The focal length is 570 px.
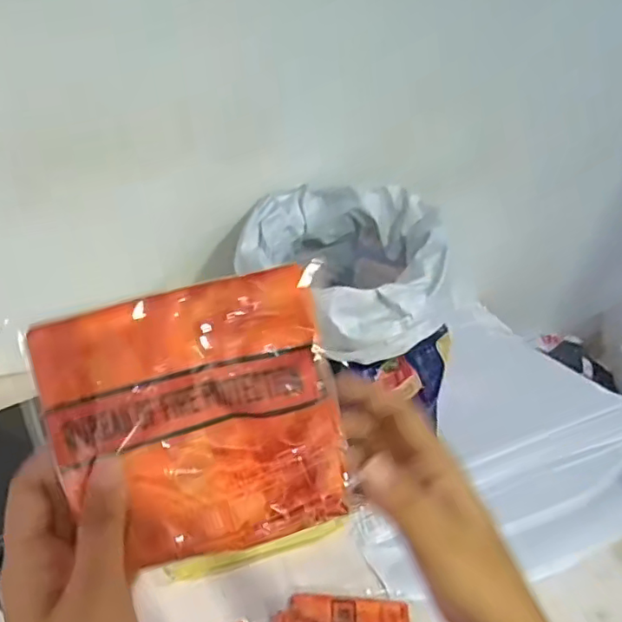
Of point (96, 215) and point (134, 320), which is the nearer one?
point (134, 320)

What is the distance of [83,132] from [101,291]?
0.674ft

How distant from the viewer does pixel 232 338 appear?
24.3 cm

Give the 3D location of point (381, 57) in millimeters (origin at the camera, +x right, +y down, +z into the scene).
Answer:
(163, -601, 1435)

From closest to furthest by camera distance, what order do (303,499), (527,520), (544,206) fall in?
(303,499) < (527,520) < (544,206)

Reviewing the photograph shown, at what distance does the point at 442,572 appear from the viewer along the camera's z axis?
25.9 centimetres

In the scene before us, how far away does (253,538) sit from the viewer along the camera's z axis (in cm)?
24.8

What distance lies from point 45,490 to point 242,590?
47.1cm

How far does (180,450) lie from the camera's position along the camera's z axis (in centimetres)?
24.1

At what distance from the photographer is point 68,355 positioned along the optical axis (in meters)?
0.23

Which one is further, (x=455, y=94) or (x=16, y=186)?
(x=455, y=94)

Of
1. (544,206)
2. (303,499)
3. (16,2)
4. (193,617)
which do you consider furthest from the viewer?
(544,206)

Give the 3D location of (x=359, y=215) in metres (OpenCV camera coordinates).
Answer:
(0.071, -0.142, 0.884)

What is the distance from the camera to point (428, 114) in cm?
143.5

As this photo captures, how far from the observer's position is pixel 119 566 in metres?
0.21

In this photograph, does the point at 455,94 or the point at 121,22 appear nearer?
the point at 121,22

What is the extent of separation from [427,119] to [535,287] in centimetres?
48.2

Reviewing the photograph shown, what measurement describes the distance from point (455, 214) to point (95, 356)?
1357 mm

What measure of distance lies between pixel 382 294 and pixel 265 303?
454mm

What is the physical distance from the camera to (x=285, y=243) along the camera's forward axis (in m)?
0.85

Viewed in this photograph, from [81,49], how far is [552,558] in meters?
0.96

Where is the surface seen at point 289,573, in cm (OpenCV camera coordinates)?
(-2.6, 31.9, 66.7)

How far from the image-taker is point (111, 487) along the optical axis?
0.23 meters
